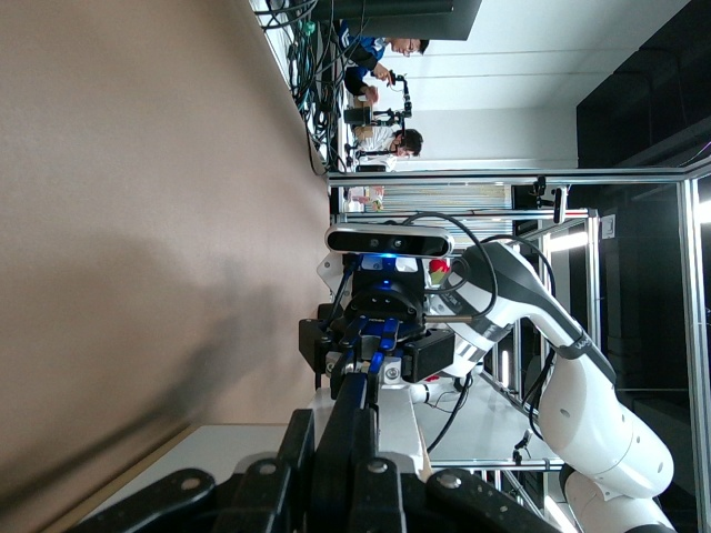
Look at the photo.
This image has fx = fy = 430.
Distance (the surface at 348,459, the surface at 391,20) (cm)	101
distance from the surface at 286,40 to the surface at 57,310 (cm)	75
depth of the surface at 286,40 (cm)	83
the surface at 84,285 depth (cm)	26
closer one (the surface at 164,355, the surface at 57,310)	surface at 57,310
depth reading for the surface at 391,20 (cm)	93
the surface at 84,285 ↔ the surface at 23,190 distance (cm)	7
